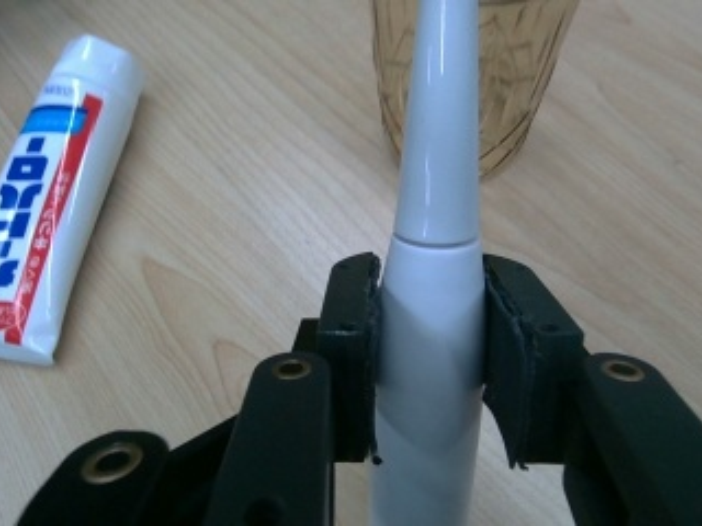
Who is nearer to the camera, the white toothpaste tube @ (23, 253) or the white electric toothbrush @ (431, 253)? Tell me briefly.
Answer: The white electric toothbrush is closest.
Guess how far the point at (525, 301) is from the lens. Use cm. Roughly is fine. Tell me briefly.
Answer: 8 centimetres from the camera.
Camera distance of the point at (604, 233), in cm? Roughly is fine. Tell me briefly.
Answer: About 21 centimetres from the camera.
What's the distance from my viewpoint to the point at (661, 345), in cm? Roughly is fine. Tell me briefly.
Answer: 18 centimetres, roughly.
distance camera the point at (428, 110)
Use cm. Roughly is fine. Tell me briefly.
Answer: Somewhere near 8 centimetres.
